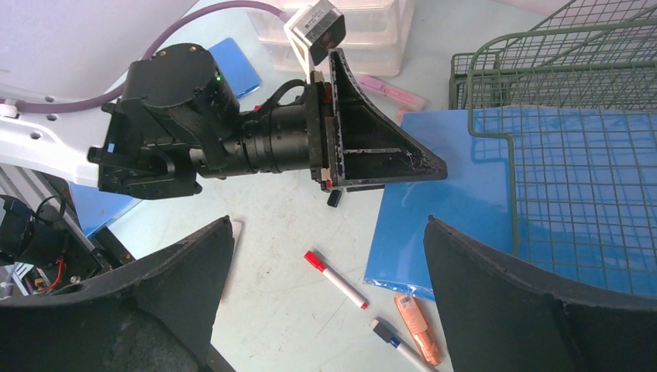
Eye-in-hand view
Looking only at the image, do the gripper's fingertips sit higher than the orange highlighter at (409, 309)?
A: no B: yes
B

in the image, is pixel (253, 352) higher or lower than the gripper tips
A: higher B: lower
B

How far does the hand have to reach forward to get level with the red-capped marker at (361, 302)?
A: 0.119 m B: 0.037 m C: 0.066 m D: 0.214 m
C

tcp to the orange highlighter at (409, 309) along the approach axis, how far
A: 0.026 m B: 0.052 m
B

